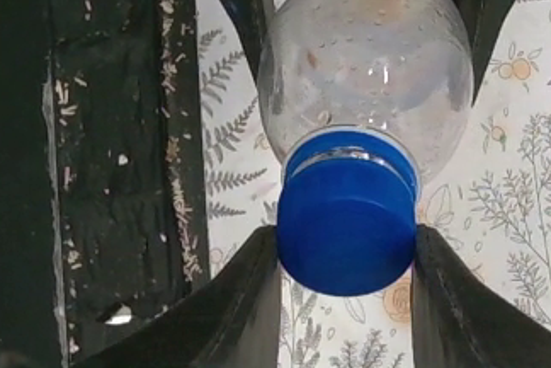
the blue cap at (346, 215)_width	28 mm.
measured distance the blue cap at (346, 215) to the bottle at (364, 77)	40 mm.
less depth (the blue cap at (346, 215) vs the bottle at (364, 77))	The blue cap.
